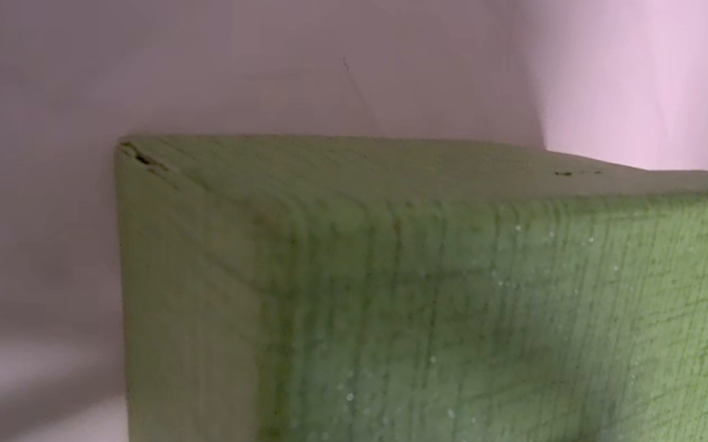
Operator: How far apart are point (700, 58) and point (552, 262) in real space, point to point, in mm? Number only.
Robot: 192
Operator: Quick one: depth of point (157, 91), in mm? Number only.
Robot: 119
Operator: Need depth of point (552, 262) from the camera. (Unit: mm) Number only.
Robot: 74
Operator: Is point (109, 263) more remote from the camera than point (659, 56)? Write 1 for yes and 0 for no.
Robot: 0
Operator: Of point (700, 58) and point (537, 251), which lies nearer to the camera?
Robot: point (537, 251)
